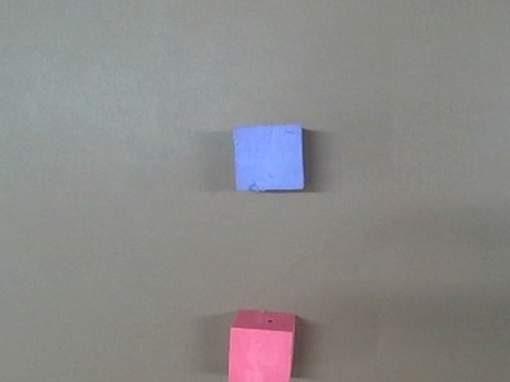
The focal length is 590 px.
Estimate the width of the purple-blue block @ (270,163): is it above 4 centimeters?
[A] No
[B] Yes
B
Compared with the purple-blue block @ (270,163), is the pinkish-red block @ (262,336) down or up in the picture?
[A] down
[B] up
A
